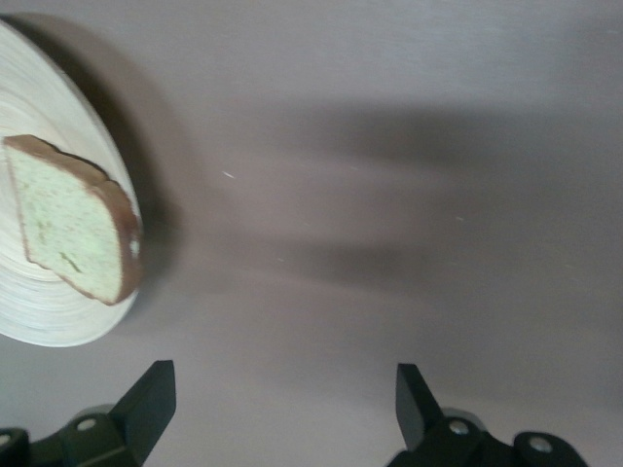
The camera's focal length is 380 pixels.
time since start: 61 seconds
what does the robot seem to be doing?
it might be about to pick up or place a slice of bread, but a single photo doesn't make that certain.

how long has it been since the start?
61 seconds

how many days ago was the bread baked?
i can't tell that from a photo.

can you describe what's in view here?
a slice of bread with a brown crust sits on a pale round plate at the left, partly cut off by the edge of the photo. the rest of the grey surface is mostly empty, with some soft shadows and a few tiny light specks. two black gripper fingers poke in at the bottom.

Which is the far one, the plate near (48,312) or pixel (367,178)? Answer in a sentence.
The plate near (48,312) is the farther one.

